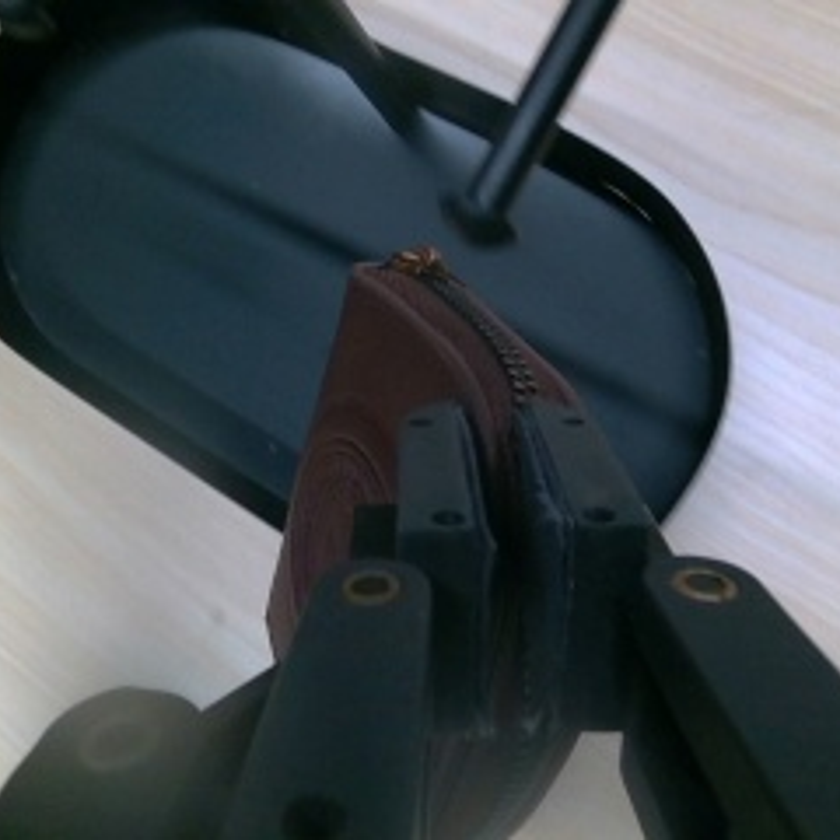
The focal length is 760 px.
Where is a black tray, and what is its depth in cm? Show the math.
Pixel: (183, 173)
Opposite edges: (226, 492), (432, 70)
Apparent size = √((432 − 226)² + (492 − 70)²) = 470 px
Actual size ≈ 16.2 cm
Depth = focal length × actual size / apparent size = 760 × 16.2 / 470 = 26.2 cm
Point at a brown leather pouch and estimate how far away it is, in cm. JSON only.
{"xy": [432, 323], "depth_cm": 15.9}
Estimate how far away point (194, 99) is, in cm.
29.1
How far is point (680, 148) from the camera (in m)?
0.249
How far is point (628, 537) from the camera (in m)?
0.079
